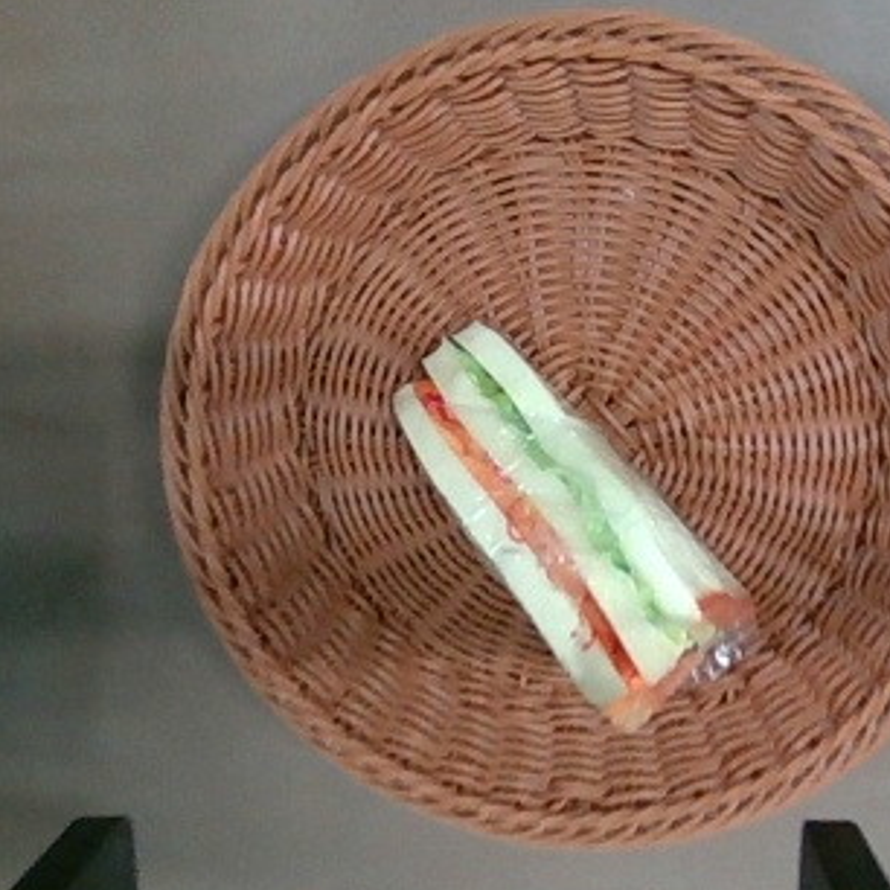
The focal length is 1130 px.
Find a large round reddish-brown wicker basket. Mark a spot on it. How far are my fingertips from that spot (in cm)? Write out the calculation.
Where the fingertips would meet: at (476, 836), depth ~ 16.3 cm
Large round reddish-brown wicker basket: at (844, 283), depth ~ 40.6 cm
Ahead = object depth - fingertip depth = 40.6 - 16.3 = 24.3 cm
Right of the fingertips ~ 11.4 cm
Down from the fingertips ~ -12.1 cm
Straight-line distance = sqrt(ahead**2 + right**2 + down**2) = sqrt(24.3**2 + 11.4**2 + (-12.1)**2) = 29.4 cm
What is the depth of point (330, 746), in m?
0.42
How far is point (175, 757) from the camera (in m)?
0.49
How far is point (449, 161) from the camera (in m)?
0.40
